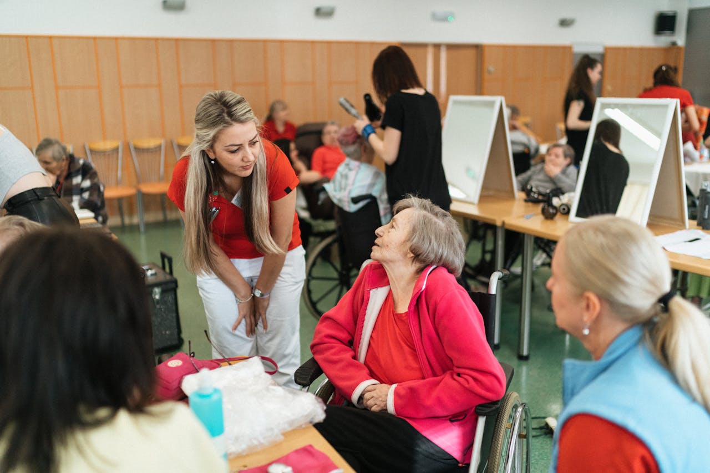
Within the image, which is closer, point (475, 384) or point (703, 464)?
point (703, 464)

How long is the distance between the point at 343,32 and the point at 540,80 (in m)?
3.95

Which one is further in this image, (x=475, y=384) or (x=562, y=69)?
(x=562, y=69)

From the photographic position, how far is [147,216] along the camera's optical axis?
7.32 meters

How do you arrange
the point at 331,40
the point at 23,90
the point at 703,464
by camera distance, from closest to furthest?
the point at 703,464
the point at 23,90
the point at 331,40

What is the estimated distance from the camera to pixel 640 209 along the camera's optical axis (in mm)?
3043

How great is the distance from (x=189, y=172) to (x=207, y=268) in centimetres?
36

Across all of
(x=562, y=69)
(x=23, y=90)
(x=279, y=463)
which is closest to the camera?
(x=279, y=463)

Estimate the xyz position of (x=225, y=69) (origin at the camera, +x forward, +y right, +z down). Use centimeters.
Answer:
(752, -162, -209)

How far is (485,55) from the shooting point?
9.48m

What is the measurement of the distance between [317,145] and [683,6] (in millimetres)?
9057

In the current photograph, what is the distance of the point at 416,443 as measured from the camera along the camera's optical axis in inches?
66.3

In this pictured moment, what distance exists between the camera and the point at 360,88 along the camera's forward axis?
8555mm

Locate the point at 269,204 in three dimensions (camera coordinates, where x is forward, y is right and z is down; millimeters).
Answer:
(2154, -306, -115)

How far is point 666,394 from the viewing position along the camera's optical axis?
1058 millimetres

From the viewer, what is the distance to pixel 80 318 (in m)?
0.84

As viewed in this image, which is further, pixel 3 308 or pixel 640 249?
pixel 640 249

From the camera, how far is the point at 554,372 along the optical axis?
3.15 meters

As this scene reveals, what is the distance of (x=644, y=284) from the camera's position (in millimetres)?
1119

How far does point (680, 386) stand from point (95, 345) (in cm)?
99

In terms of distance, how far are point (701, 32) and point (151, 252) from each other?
35.8 feet

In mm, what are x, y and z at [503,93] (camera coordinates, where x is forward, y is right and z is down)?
(9984, 2477, -2371)

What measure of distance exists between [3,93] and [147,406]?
6670 mm
